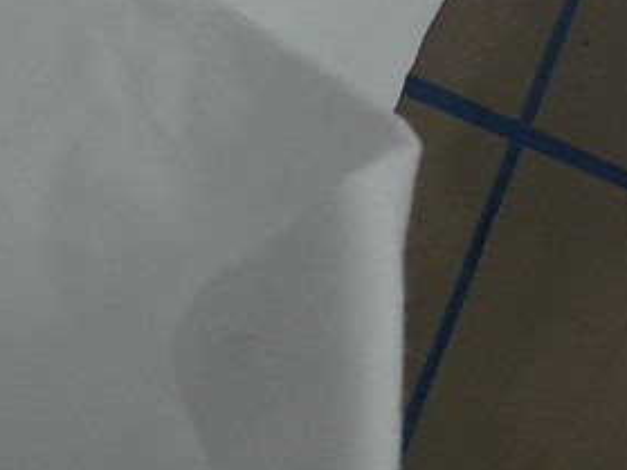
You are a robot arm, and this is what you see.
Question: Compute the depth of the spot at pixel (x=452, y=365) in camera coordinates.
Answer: 55.7 centimeters

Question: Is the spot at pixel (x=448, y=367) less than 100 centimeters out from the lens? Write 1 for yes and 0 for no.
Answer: 1

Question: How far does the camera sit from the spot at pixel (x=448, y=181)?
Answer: 51.9 centimeters

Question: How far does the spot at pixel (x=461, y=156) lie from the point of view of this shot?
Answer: 51.8 centimeters

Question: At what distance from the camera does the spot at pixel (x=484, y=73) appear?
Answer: 51.1 centimeters

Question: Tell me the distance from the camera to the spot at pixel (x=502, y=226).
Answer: 54.8 centimeters

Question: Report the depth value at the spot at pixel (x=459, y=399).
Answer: 56.7 centimeters

